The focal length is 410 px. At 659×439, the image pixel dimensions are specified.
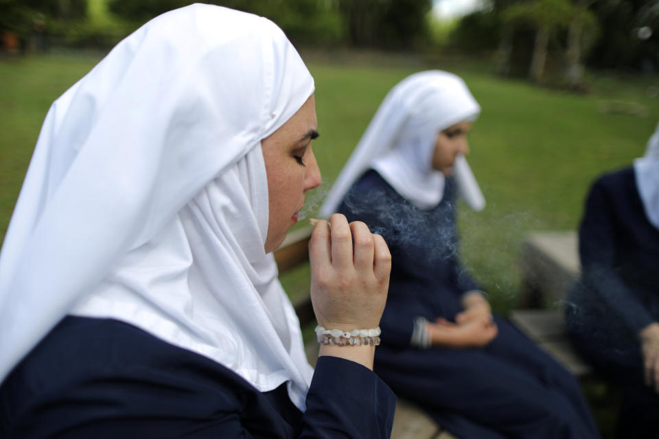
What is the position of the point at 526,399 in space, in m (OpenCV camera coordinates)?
(1.02, 0.93, 2.14)

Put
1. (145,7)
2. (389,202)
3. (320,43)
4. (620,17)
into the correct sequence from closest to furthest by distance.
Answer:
(389,202) → (620,17) → (145,7) → (320,43)

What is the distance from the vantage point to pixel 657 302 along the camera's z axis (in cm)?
263

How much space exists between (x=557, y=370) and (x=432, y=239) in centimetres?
124

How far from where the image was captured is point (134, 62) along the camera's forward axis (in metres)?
1.09

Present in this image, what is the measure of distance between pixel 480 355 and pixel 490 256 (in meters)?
0.58

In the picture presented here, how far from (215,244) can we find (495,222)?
1652 mm

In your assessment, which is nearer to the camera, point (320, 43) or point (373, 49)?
point (320, 43)

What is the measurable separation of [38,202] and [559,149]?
13103 millimetres

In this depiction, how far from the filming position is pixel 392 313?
7.67 ft

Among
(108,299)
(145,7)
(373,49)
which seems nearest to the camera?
(108,299)

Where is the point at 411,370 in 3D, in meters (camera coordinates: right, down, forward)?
(0.44, 0.82, 2.24)

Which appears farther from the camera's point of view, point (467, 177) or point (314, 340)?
point (467, 177)

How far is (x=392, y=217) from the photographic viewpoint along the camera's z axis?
200cm

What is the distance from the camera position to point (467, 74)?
91.0 feet

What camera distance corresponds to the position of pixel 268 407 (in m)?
1.21

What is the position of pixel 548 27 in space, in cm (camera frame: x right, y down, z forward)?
(654, -572, 1236)

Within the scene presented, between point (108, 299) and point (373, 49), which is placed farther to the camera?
point (373, 49)

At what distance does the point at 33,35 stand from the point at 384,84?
15712mm

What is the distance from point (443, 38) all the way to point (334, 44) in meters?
13.9

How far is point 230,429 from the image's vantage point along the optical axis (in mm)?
1087

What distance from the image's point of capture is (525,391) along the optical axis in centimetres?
218

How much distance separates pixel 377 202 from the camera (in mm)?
2350
